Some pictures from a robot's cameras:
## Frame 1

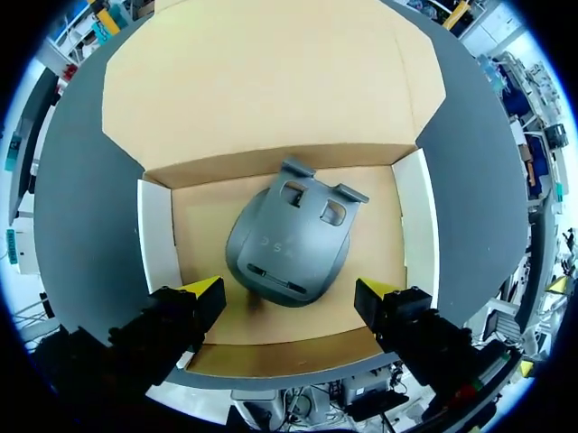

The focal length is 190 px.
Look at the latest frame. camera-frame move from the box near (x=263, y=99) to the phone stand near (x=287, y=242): 13 millimeters right, 78 millimeters down and 27 millimeters forward
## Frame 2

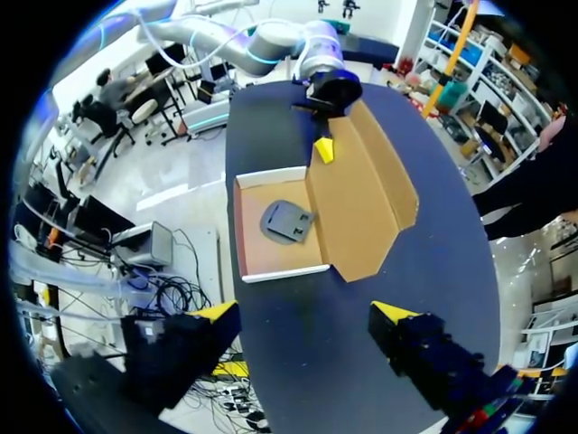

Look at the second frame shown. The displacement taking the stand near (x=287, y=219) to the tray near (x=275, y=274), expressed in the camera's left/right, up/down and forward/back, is 15 millimeters left, 87 millimeters down and 53 millimeters back.
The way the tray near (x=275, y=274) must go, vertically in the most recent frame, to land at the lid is up.
